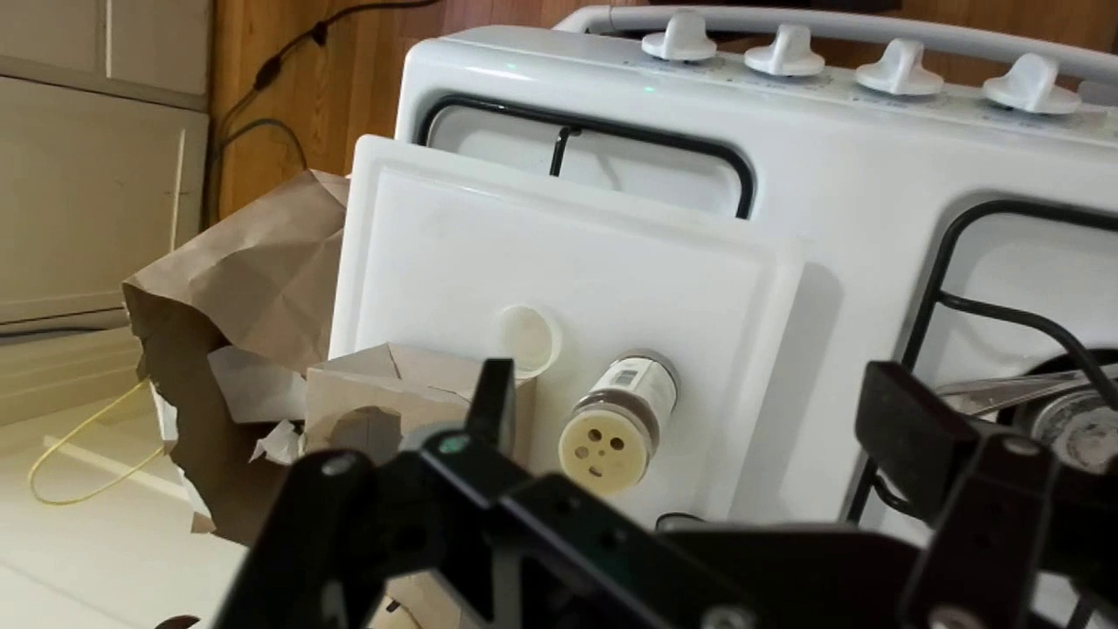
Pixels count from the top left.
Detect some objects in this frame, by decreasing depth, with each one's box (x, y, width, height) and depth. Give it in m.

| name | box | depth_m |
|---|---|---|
| black power cord | [201, 0, 240, 230] | 1.691 |
| brown paper bag | [123, 171, 226, 374] | 0.637 |
| white plastic cap | [642, 10, 74, 51] | 0.421 |
| white plastic tray | [330, 135, 473, 390] | 0.405 |
| white plastic cap | [744, 24, 81, 52] | 0.398 |
| white plastic cap | [489, 304, 73, 75] | 0.389 |
| white plastic cap | [855, 38, 89, 57] | 0.375 |
| metal utensil | [935, 363, 183, 52] | 0.360 |
| white plastic cap | [983, 53, 98, 61] | 0.359 |
| white gas stove | [396, 7, 722, 515] | 0.353 |
| brown cardboard box | [305, 343, 230, 122] | 0.348 |

